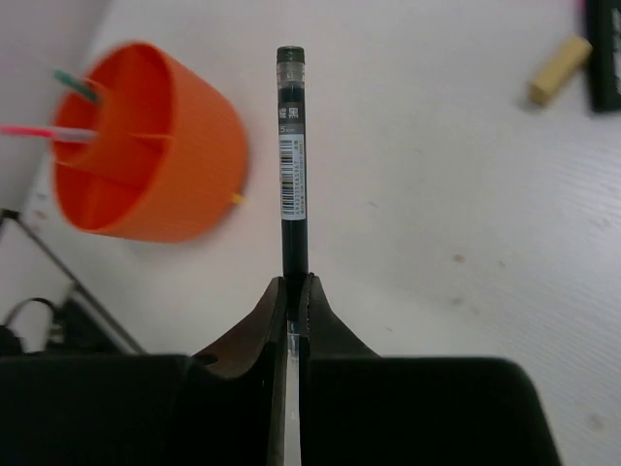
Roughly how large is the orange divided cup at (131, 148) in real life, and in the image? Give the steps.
Real size ≈ 13.9 cm
Endpoints: (64, 100), (223, 213)
Size in the image = √((223 - 64)² + (213 - 100)²) = 195 px
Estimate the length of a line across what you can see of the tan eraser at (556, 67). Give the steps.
Real size ≈ 1.5 cm
Endpoints: (548, 60), (567, 78)
Size in the image = √((567 - 548)² + (78 - 60)²) = 26 px
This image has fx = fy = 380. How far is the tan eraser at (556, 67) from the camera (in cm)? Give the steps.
Distance from the camera = focal length · real size / size in the image = 380 · 1.5 / 26 = 21.9 cm
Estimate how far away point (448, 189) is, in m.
0.252
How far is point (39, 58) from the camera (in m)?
0.491
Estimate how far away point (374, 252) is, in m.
0.270
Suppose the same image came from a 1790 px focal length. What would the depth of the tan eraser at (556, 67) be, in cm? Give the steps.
Distance from the camera = focal length · real size / size in the image = 1790 · 1.5 / 26 = 103.3 cm
